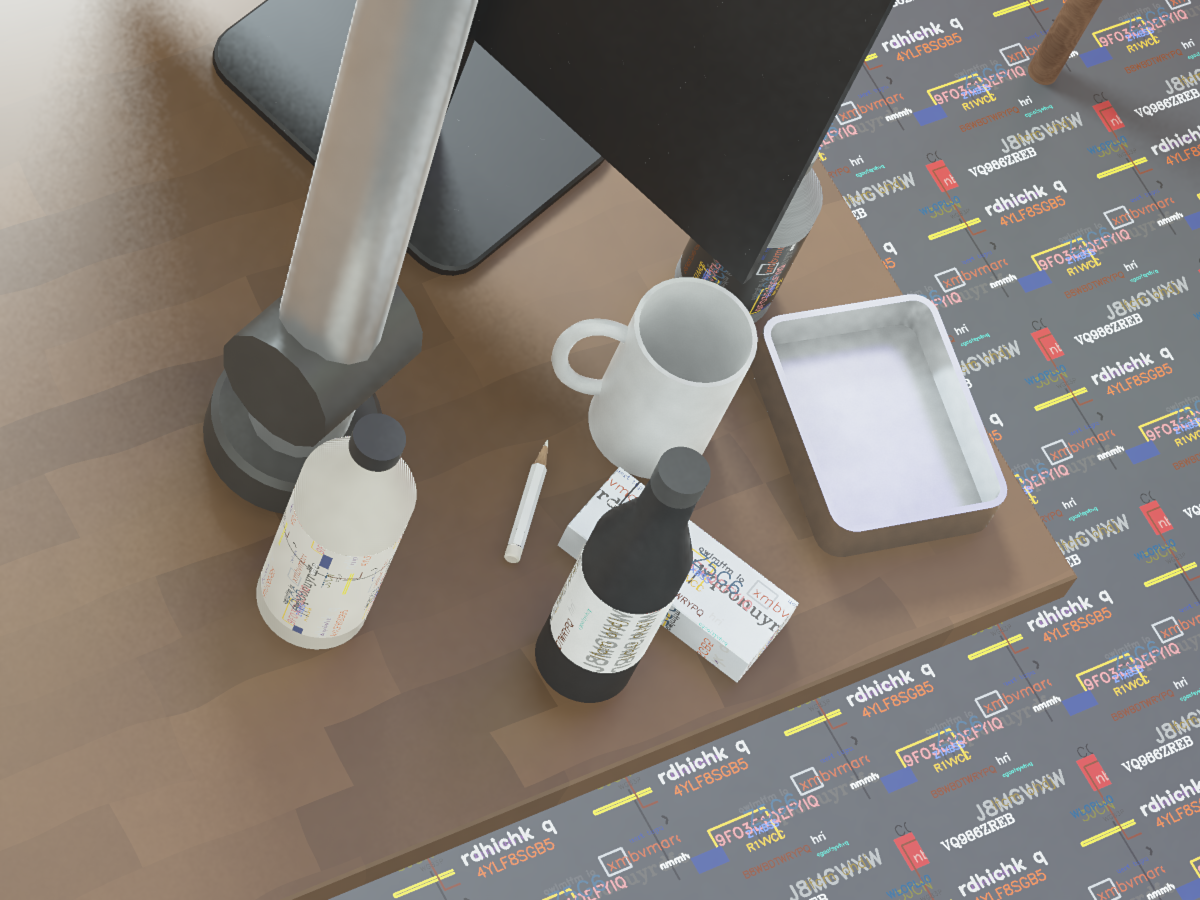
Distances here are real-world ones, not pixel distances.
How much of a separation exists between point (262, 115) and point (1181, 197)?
148.6 cm

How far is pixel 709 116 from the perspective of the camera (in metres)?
2.695

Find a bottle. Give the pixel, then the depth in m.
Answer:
[338,536], 2.585 m

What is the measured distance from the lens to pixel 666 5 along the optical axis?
2.660m

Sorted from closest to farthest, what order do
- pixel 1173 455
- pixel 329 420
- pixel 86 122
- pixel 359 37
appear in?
pixel 359 37 → pixel 329 420 → pixel 86 122 → pixel 1173 455

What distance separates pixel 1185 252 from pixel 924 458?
1318mm

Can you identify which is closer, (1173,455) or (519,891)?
(519,891)

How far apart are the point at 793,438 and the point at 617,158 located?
0.673 ft

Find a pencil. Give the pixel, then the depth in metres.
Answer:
(527, 507), 2.772 metres

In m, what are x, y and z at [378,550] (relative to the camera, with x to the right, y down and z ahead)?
(-0.125, 0.057, 2.604)

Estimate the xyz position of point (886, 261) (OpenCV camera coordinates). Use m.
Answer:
(0.251, -0.165, 4.046)

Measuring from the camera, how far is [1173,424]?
4.036 metres

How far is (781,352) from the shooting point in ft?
9.447

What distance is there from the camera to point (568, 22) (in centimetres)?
273.5

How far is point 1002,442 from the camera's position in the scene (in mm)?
3983

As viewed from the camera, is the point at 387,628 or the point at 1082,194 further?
the point at 1082,194

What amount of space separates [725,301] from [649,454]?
106 millimetres

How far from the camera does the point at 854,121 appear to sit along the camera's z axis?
411.3 cm

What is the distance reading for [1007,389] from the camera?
4011 mm
